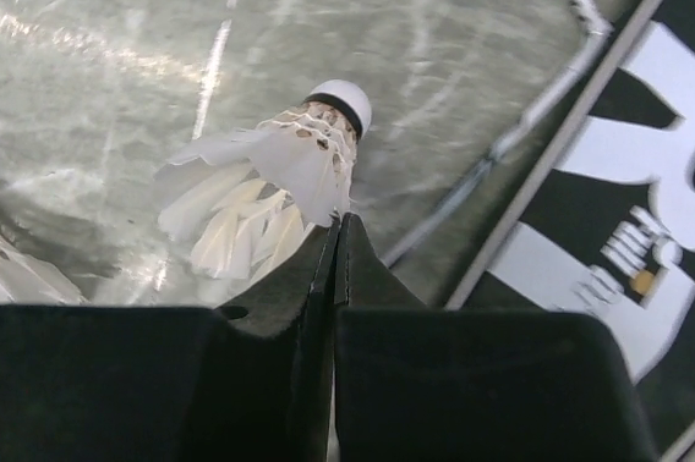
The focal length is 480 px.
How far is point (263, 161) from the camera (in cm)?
14.0
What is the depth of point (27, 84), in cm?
20.4
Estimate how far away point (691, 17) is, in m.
0.231
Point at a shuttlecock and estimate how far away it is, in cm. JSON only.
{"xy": [268, 177], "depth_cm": 13.7}
